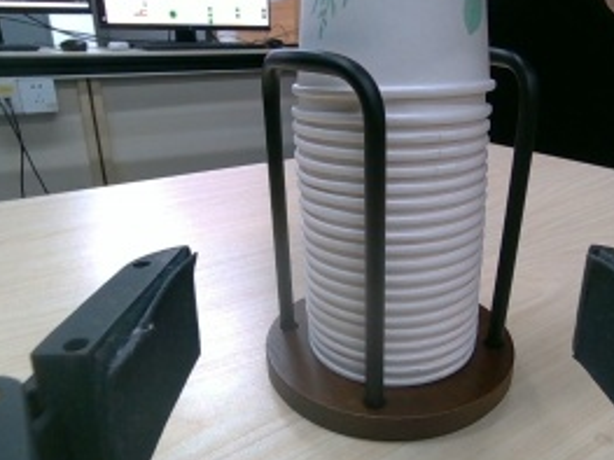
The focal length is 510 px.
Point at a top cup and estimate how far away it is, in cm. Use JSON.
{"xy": [393, 15], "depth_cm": 15.0}
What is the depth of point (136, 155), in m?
1.566
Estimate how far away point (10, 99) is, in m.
1.299
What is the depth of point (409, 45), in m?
0.152
